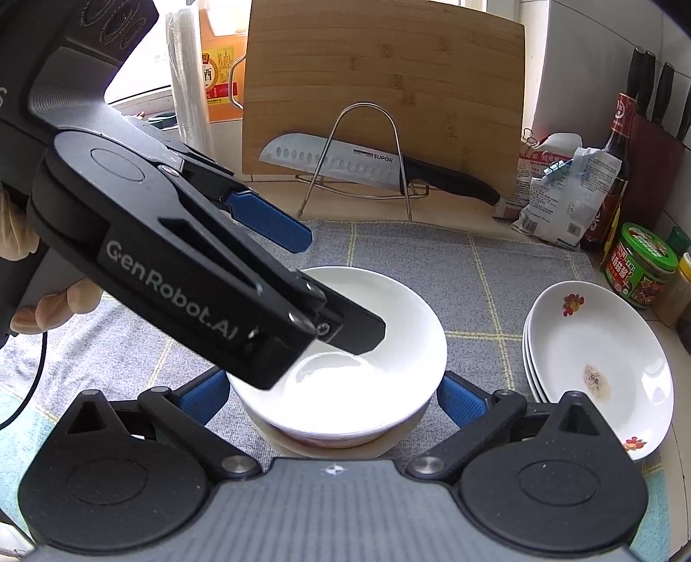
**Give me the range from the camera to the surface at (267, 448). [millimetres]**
The camera is 203 millimetres from the surface at (267, 448).

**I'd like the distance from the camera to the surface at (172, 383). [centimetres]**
I'd say 23.8 centimetres.

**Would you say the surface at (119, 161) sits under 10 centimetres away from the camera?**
Yes.

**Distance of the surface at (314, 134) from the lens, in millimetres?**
Close to 352 millimetres.

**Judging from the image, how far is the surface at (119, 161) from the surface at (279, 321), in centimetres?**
The distance is about 5.9 centimetres.

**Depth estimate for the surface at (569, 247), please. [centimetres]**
Estimated at 35.4 centimetres.

